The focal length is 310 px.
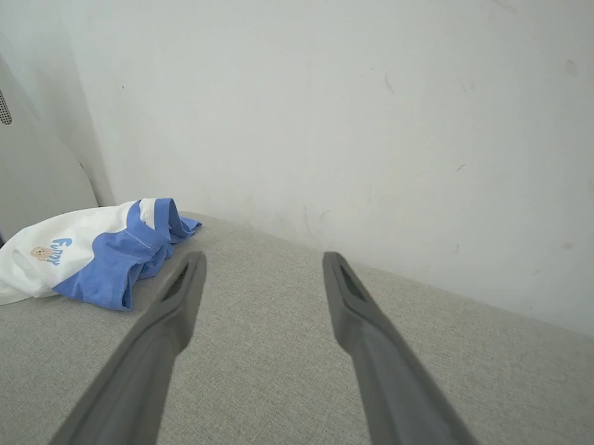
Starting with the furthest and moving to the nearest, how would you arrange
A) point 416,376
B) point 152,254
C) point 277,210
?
point 277,210 → point 152,254 → point 416,376

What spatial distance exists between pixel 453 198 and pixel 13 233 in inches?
42.43

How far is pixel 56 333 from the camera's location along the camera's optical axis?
0.934 feet

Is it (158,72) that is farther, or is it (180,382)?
(158,72)

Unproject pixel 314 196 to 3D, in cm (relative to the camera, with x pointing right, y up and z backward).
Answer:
(3.4, 4.9, -59.4)

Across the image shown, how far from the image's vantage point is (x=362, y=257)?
23.08 inches

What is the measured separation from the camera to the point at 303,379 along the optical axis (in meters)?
0.24

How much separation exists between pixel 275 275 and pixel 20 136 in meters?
0.85

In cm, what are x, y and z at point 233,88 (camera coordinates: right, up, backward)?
(-12.2, 25.8, -59.6)

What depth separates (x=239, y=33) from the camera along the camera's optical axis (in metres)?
0.55

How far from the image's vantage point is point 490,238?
46.5 cm

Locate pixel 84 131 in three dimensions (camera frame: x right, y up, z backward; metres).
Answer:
(-0.689, 0.300, -0.947)

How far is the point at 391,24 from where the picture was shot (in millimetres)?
432

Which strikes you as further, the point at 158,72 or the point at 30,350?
the point at 158,72

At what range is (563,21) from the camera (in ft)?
1.15

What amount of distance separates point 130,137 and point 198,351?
76.7 centimetres

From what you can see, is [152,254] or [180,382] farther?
[152,254]

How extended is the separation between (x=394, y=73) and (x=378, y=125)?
72 millimetres

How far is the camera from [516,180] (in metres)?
0.43

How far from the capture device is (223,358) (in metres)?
0.25

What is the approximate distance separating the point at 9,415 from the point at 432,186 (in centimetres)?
55.3

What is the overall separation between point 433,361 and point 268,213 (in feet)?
1.54

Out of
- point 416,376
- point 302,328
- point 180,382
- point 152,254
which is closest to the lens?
point 416,376
